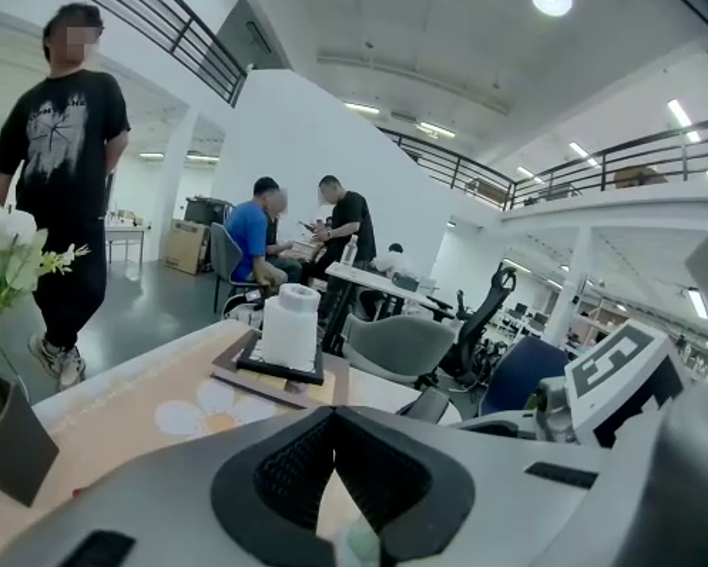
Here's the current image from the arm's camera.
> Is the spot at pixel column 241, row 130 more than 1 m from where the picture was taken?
yep
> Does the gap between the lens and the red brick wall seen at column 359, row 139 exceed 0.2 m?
I'd need a view that shows the red brick wall, and this one doesn't.
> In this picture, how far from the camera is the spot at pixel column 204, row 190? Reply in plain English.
3.43 m.
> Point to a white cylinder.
column 291, row 329
